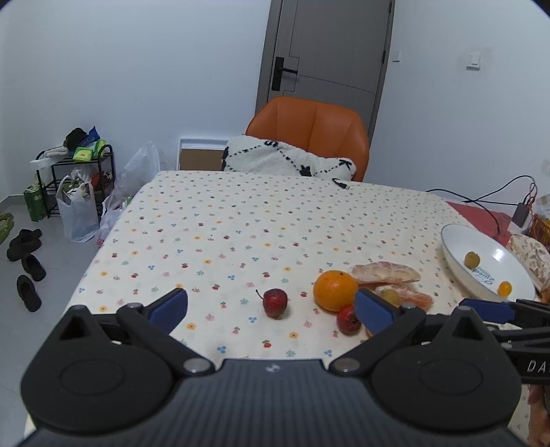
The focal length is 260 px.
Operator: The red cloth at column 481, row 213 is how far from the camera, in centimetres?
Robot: 60 centimetres
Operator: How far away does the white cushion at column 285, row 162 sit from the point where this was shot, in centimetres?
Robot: 88 centimetres
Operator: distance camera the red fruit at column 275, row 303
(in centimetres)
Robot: 22 centimetres
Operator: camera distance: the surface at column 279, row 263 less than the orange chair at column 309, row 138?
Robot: yes
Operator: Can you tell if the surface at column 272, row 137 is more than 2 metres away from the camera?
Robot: no
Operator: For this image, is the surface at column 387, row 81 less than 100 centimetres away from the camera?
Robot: no
